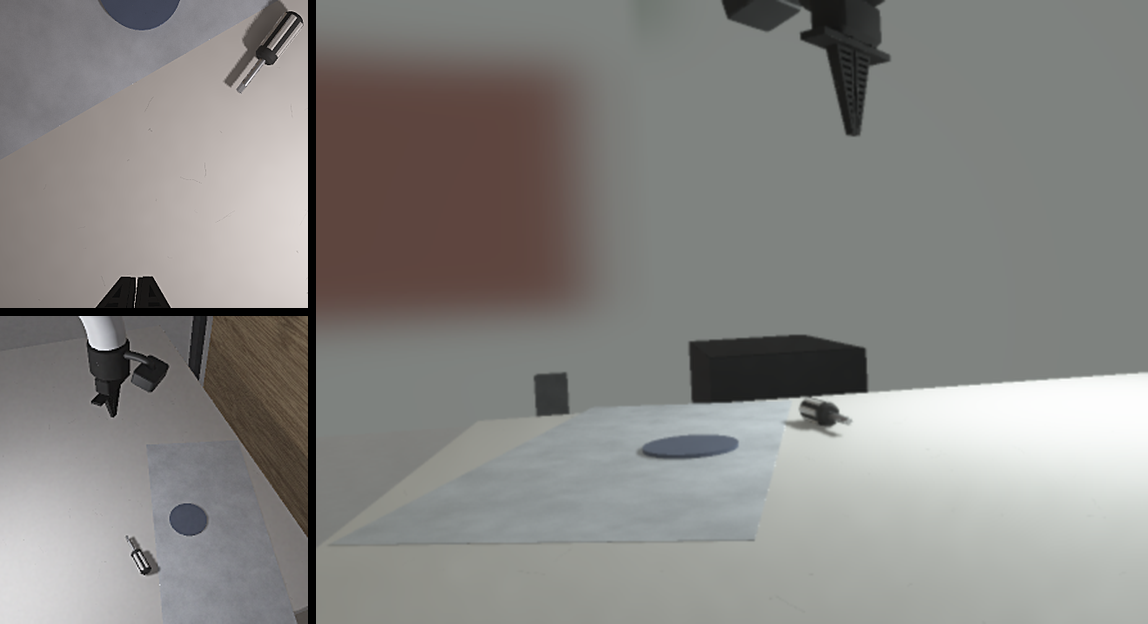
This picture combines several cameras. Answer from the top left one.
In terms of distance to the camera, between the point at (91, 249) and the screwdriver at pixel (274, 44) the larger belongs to the point at (91, 249).
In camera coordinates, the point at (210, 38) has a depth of 367 millimetres.
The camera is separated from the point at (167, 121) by 386 millimetres.
